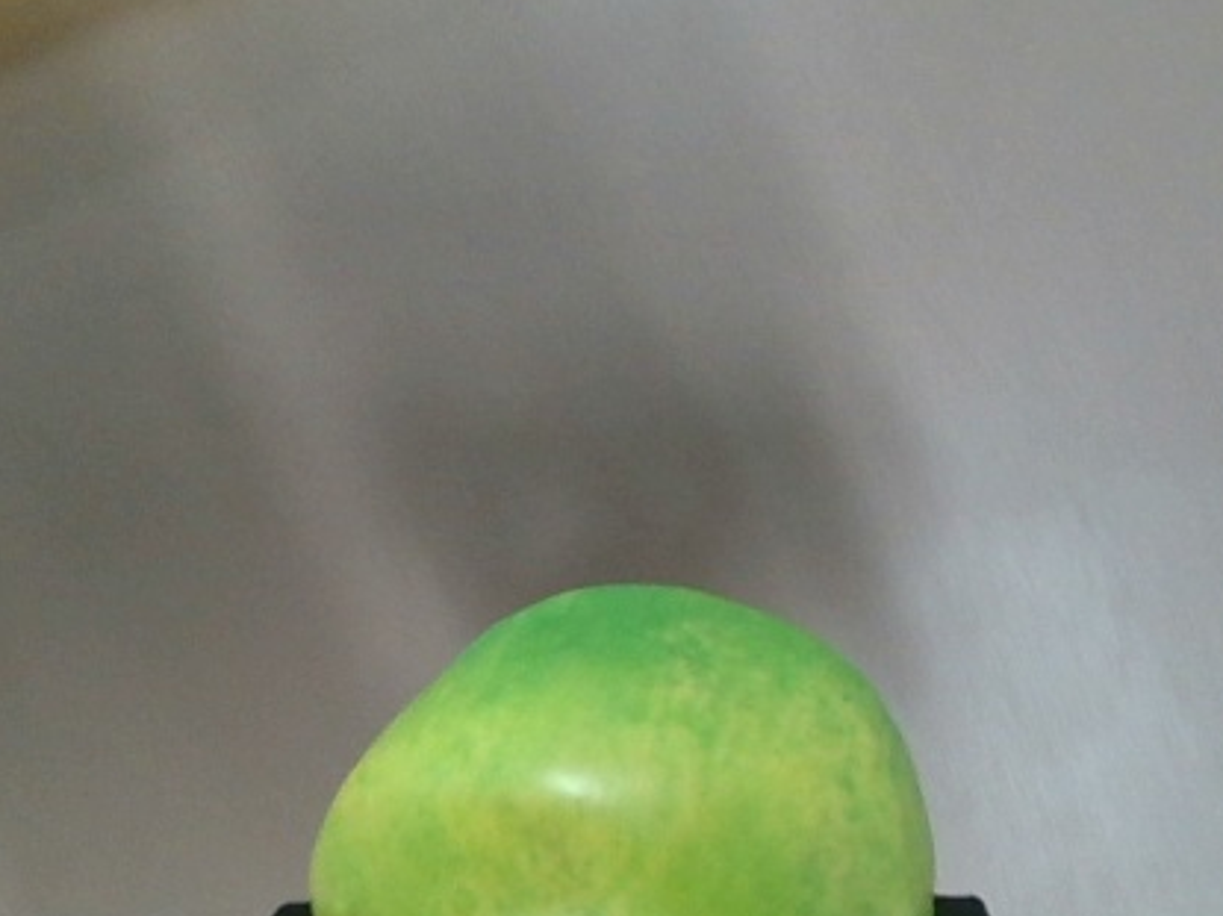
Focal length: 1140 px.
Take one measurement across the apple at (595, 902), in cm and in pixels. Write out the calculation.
True size: about 7.1 cm
Edges: (313, 902), (929, 902)
Size in pixels = 929 - 313 = 616 px
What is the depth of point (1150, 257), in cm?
27.3
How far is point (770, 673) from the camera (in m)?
0.13
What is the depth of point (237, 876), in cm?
30.3
